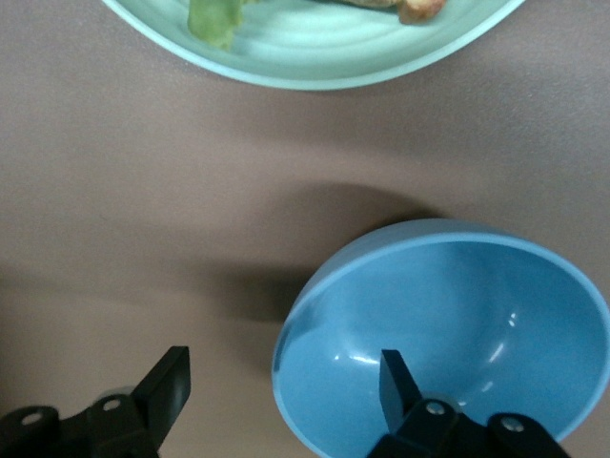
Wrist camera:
Operator: Is the blue bowl at (498, 326) or the green plate at (310, 45) located closer to the gripper's fingertips?
Robot: the blue bowl
Operator: From the camera's view, does the lettuce leaf at (214, 19) sit left or right of the gripper?
Robot: left
Operator: Should the gripper move down or up in the image to stay away from the lettuce leaf at (214, 19)?
Robot: down
Operator: The blue bowl at (498, 326) doesn't move, so does the lettuce leaf at (214, 19) have to travel farther from the camera or closer to the camera to get to it?
Robot: farther
